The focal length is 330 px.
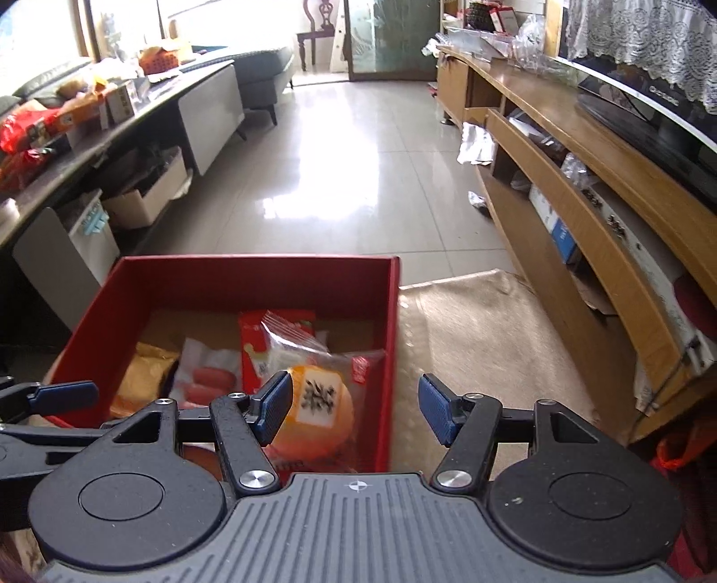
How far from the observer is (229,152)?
4.078 feet

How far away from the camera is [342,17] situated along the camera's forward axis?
1.925 meters

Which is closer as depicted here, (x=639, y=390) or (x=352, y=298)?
(x=352, y=298)

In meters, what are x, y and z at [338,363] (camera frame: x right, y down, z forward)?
(-0.012, 0.035, 0.198)

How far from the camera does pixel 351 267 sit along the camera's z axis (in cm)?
25.5

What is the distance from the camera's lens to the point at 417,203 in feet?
2.953

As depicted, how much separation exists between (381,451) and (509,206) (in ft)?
2.212

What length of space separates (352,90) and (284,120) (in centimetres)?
65.4

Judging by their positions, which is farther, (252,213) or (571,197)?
(252,213)

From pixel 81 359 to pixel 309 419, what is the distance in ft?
0.748

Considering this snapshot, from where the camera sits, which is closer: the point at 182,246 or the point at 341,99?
the point at 182,246

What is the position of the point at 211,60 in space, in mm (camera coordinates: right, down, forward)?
(-665, -1102, 1110)

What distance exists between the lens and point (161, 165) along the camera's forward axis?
0.724 m

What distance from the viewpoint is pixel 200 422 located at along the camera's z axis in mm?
82

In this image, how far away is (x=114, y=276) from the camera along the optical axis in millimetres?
267

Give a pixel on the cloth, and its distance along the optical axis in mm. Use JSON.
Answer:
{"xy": [493, 337], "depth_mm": 274}

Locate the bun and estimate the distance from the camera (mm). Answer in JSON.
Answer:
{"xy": [318, 413], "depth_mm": 182}

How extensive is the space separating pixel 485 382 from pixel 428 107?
1.733m

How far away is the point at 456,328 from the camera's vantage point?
0.283 meters
